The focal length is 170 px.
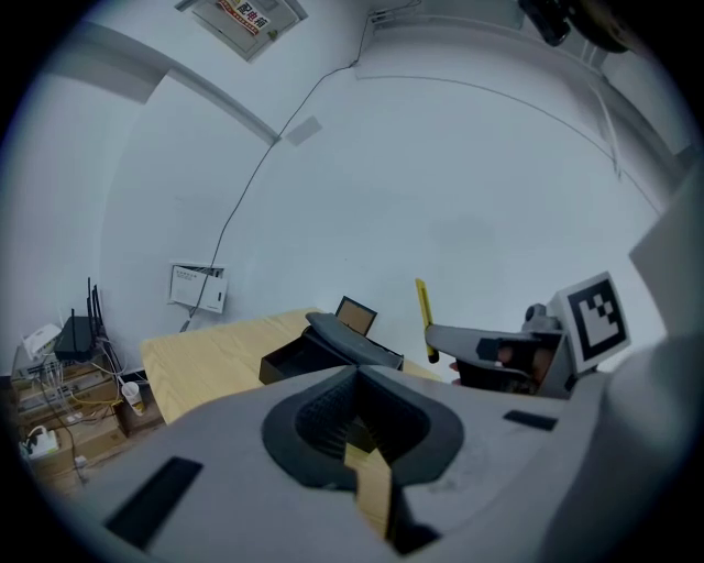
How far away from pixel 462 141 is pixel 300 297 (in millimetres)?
990

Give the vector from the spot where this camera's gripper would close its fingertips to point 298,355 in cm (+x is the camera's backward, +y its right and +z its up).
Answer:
(-25.8, -13.8, -12.6)

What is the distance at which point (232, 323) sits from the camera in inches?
14.71

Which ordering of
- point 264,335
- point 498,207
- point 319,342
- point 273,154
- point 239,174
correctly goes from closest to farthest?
point 319,342 < point 264,335 < point 498,207 < point 239,174 < point 273,154

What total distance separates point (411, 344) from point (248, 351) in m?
0.526

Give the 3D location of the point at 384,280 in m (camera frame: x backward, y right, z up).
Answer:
(-0.611, 0.118, 0.001)

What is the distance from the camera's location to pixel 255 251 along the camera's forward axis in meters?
0.839

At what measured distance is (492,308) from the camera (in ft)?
1.558

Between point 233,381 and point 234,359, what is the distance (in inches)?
2.27

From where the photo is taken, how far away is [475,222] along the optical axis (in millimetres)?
496

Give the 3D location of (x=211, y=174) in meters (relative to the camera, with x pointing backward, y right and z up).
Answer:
(-0.539, -0.642, 0.488)

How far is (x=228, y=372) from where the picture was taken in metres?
0.241

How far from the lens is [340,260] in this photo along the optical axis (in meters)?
0.670

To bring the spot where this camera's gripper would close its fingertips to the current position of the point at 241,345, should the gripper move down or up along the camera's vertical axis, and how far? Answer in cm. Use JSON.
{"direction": "down", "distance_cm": 9.4}

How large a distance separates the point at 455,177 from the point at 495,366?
682 millimetres

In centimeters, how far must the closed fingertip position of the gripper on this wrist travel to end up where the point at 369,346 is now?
30.6

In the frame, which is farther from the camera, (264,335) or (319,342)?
(264,335)

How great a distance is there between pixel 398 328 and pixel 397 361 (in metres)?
0.228

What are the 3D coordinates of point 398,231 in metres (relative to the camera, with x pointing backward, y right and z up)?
(-0.594, 0.171, 0.186)

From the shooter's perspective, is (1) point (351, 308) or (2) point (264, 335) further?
(1) point (351, 308)

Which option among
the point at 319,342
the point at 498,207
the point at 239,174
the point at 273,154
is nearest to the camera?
the point at 319,342

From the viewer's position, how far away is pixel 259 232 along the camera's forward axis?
0.832 meters

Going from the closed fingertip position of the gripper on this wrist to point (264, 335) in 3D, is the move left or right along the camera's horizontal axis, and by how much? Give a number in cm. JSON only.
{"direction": "left", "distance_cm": 23.8}

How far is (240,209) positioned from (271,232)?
0.225 m

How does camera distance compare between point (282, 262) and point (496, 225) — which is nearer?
point (496, 225)

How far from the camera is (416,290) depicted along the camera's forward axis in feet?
1.874

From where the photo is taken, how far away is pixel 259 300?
827mm
